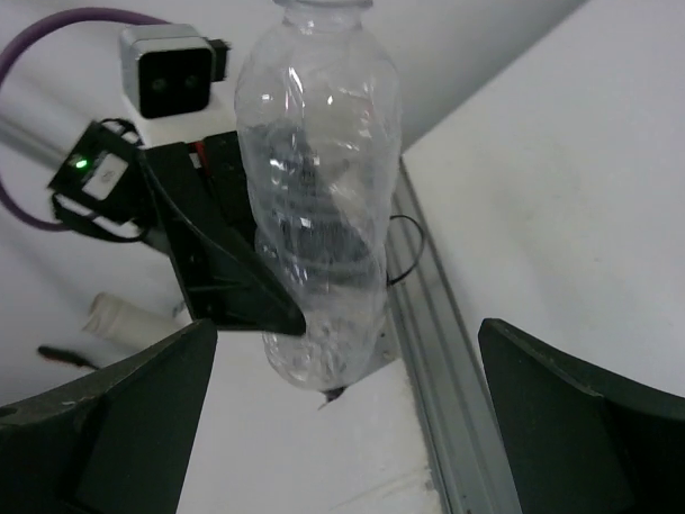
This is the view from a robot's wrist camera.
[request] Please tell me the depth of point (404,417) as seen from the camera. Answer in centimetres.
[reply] 47.5 centimetres
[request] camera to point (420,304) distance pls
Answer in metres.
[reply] 0.543 metres
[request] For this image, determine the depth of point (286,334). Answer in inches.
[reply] 7.9 inches
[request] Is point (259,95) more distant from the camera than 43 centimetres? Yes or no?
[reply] No
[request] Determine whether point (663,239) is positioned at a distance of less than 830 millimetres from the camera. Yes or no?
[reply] Yes
